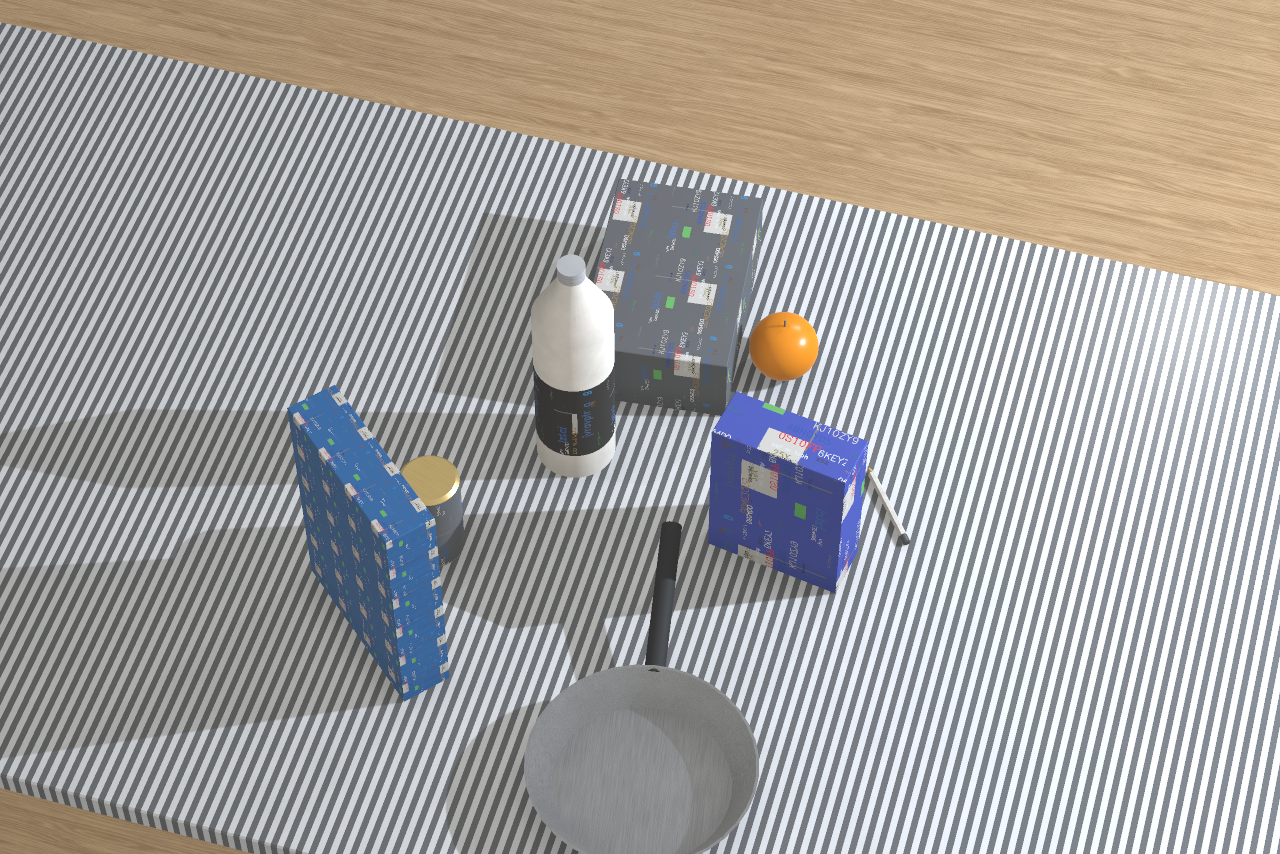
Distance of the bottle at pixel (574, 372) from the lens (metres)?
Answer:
That's 3.24 m.
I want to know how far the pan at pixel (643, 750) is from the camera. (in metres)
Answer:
I'd say 3.17 m.
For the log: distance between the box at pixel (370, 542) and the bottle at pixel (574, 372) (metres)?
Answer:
approx 0.33 m
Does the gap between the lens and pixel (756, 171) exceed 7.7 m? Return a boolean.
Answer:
False
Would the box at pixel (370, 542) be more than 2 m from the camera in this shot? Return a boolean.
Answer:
True
